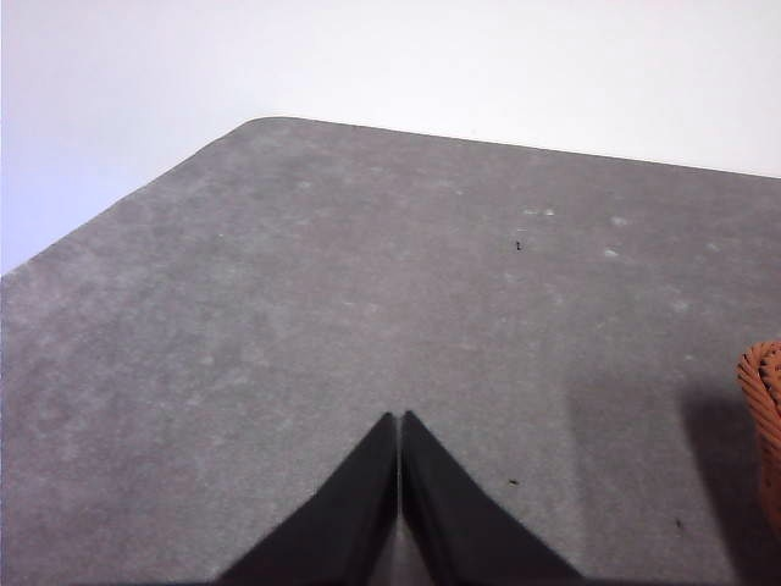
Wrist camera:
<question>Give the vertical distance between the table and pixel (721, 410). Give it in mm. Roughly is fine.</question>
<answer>Relative to the table, the height of pixel (721, 410) is 0mm.</answer>
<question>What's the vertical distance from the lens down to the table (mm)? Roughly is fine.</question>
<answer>The lens's height over the table is 215mm.</answer>
